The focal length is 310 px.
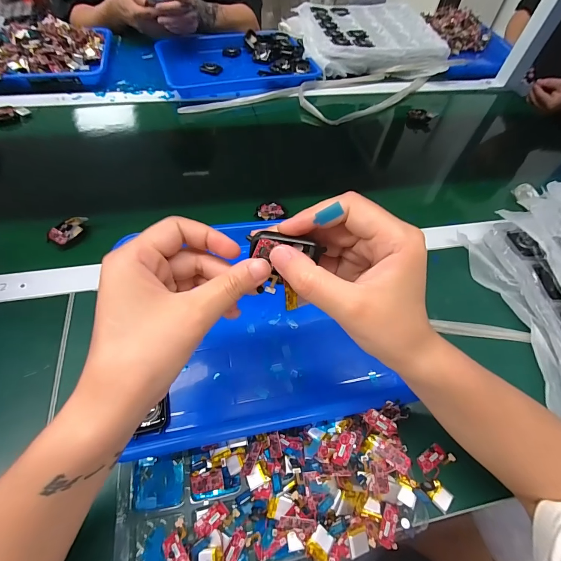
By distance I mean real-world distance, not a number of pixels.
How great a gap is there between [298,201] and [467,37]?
1.40 m

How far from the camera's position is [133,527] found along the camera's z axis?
263mm

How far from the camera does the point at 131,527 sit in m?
0.26

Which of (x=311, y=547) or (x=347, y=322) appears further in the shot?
(x=311, y=547)

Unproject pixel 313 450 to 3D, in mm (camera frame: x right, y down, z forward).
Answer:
(30, 155, 285)

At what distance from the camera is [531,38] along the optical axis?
0.65 m

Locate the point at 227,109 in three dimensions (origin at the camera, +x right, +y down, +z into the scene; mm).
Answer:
(-106, -343, 627)

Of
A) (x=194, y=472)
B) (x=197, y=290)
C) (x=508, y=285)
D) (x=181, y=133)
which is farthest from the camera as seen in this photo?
(x=181, y=133)

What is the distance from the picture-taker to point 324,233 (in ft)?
0.63

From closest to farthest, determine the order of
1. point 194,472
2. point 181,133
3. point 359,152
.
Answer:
point 194,472, point 181,133, point 359,152

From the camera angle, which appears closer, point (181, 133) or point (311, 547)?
point (311, 547)

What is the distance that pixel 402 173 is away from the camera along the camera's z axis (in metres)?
1.76

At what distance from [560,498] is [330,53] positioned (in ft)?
2.61

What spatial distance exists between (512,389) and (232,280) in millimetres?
220

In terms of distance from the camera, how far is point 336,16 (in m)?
0.78

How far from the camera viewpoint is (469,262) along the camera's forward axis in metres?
0.43

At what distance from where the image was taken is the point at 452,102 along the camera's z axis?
1.41 m

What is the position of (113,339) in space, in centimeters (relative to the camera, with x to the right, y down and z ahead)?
(-8.2, 2.9, 15.4)

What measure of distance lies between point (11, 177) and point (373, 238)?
172.2 centimetres

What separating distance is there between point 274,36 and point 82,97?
0.46m

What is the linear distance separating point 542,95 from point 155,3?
0.92 m

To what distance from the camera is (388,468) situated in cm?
27.9
